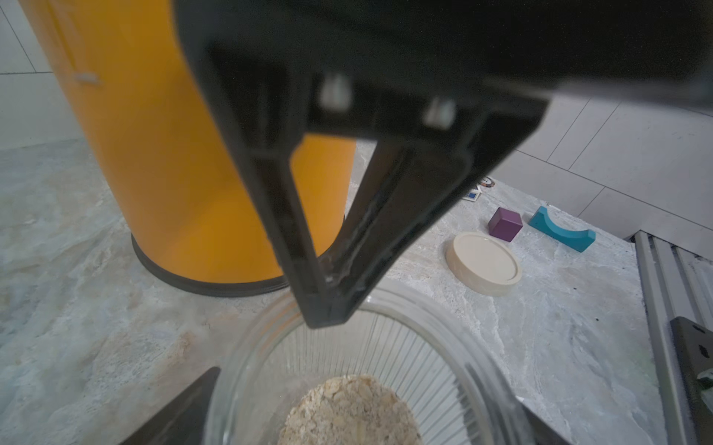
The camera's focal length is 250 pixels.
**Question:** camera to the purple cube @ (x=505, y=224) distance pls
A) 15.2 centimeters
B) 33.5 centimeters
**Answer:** B) 33.5 centimeters

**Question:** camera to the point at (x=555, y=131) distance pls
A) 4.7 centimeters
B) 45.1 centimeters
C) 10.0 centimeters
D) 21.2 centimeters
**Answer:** B) 45.1 centimeters

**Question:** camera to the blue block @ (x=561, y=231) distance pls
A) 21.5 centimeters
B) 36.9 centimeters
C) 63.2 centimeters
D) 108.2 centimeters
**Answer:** B) 36.9 centimeters

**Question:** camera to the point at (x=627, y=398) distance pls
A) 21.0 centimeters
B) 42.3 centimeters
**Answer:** A) 21.0 centimeters

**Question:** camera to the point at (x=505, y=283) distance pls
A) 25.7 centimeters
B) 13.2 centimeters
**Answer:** A) 25.7 centimeters

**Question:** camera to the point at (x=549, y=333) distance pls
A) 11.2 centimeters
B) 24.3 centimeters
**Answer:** B) 24.3 centimeters

